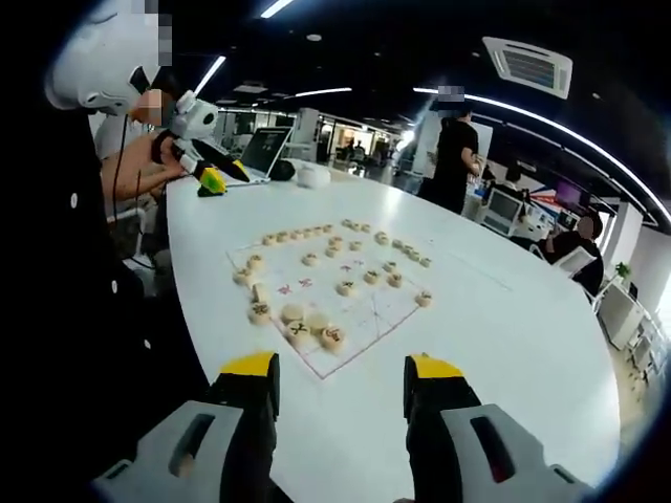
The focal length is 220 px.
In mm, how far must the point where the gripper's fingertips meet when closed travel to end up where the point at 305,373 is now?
106

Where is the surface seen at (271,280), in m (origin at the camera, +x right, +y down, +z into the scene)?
(-0.105, 0.041, 0.317)

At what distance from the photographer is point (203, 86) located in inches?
136.61

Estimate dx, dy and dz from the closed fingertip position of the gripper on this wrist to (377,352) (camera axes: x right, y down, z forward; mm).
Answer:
(31, 60, 108)

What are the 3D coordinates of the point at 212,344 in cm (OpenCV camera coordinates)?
(-14.0, 9.9, 19.7)

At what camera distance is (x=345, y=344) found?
0.240m

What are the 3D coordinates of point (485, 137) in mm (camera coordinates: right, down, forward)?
(2659, -2124, 3025)

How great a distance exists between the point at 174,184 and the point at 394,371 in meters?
0.984

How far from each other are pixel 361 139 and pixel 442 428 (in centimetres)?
605.4

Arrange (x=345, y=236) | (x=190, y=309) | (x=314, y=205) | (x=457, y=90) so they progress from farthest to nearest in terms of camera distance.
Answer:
(x=457, y=90) → (x=314, y=205) → (x=345, y=236) → (x=190, y=309)

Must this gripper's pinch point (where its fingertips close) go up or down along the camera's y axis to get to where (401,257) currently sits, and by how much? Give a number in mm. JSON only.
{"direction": "up", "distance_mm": 46}

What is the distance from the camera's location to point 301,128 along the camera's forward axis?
5.242 metres

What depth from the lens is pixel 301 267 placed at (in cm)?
36.4

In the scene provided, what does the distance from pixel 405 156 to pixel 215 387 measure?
18.408 feet

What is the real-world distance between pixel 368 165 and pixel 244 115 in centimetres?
366.0

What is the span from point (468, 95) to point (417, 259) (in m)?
4.394

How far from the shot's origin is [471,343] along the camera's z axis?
0.261m

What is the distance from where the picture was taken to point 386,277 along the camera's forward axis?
1.255 feet

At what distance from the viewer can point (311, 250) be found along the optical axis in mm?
420

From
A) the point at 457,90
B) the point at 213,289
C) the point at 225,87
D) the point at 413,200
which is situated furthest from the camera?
the point at 225,87

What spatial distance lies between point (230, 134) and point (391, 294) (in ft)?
20.376

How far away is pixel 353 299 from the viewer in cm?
31.6

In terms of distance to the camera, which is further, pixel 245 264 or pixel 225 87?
pixel 225 87

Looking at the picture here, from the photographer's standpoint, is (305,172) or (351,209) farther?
(305,172)

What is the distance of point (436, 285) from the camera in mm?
386

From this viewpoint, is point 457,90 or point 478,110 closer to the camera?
point 457,90

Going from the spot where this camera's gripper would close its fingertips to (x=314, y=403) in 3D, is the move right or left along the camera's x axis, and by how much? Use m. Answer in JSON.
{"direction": "left", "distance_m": 0.036}
